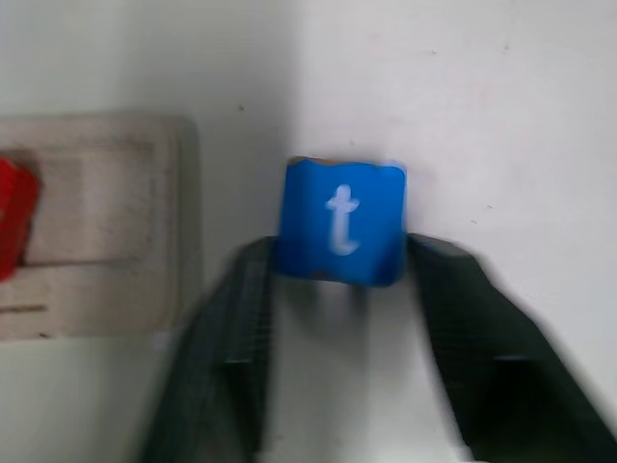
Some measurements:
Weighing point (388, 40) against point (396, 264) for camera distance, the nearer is point (396, 264).
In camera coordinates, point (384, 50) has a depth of 12.0 cm.
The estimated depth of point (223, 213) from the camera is 10.9 cm.
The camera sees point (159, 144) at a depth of 11.1 cm.
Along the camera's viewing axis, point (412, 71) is 11.9 cm out.
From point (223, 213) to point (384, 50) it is 7.2 cm.
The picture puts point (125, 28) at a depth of 12.1 cm.
